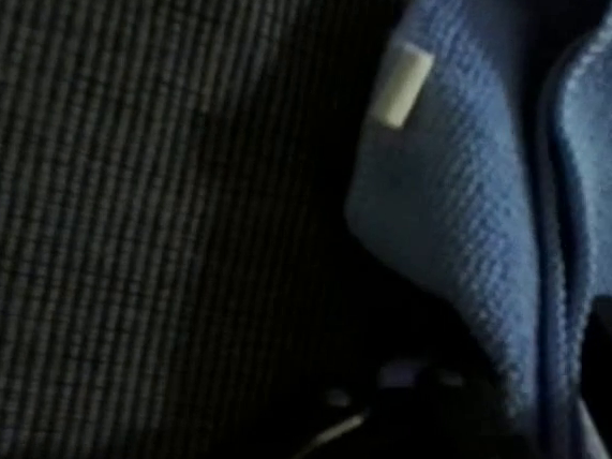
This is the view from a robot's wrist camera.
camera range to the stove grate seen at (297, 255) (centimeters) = no stove grate visible
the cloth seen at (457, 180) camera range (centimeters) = 13.5
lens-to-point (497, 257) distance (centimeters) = 13.3
